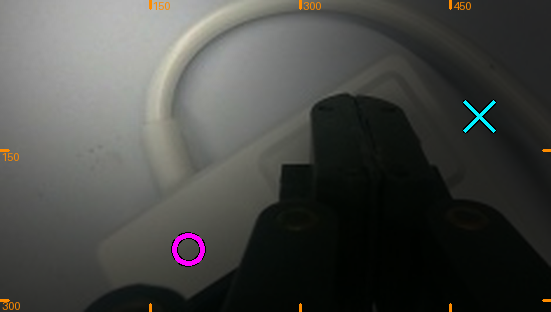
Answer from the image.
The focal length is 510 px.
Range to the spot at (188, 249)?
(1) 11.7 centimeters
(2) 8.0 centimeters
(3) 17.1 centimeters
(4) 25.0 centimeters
1

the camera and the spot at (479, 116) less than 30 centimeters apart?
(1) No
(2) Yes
2

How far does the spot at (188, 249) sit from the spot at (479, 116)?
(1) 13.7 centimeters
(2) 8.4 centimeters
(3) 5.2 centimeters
2

